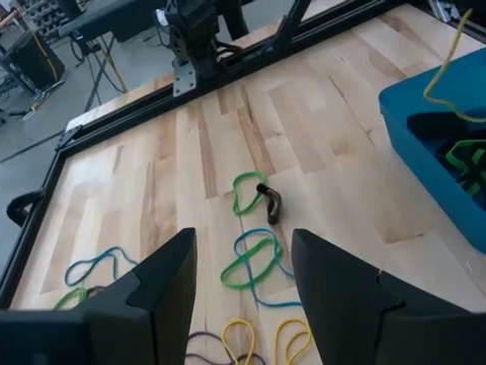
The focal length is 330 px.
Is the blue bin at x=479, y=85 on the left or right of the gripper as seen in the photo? right
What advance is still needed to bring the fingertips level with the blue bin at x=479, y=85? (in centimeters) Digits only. 26.5
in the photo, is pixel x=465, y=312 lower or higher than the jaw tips lower
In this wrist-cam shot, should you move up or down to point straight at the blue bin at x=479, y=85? up
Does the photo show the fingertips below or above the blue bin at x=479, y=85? below
